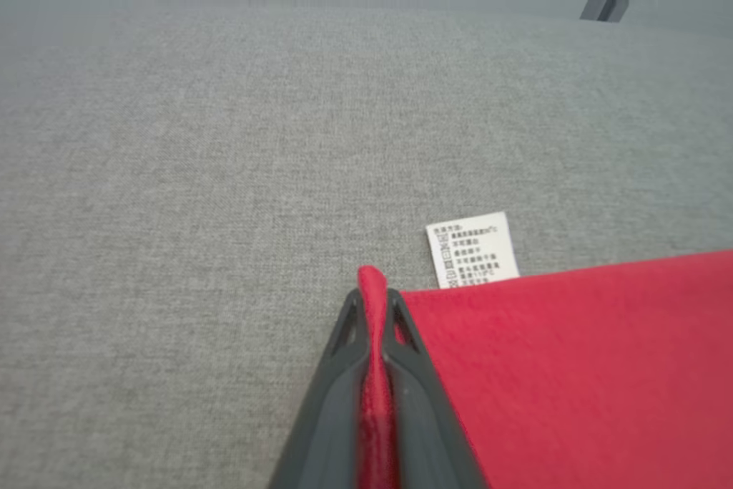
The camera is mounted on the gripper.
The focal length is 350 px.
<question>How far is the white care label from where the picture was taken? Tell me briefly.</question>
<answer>Around 11.4 centimeters.</answer>
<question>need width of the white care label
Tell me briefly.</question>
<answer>Looks like 2.7 centimeters.</answer>
